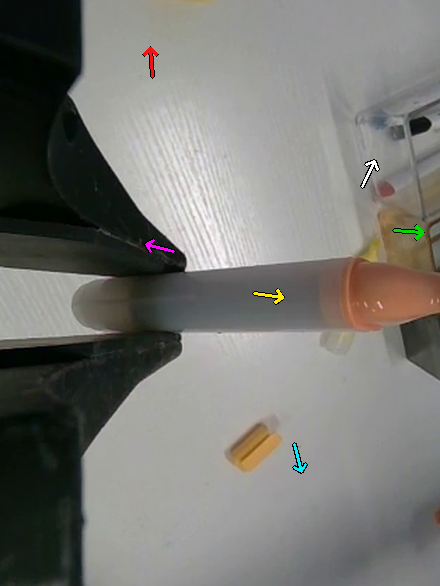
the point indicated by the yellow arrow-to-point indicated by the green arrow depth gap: 0.30 metres
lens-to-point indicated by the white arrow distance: 0.43 metres
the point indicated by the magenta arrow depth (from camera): 0.11 metres
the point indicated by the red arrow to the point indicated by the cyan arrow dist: 0.38 metres
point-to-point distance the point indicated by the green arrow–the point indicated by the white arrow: 0.07 metres
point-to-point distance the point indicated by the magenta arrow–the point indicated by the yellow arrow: 0.03 metres
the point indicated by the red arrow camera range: 0.35 metres
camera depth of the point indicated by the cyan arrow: 0.51 metres
